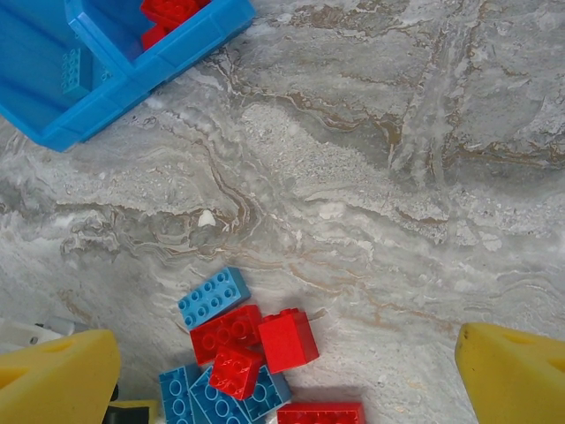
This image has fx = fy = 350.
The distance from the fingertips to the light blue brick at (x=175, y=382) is twenty-seven centimetres.
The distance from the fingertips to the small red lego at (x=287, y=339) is eighteen centimetres.
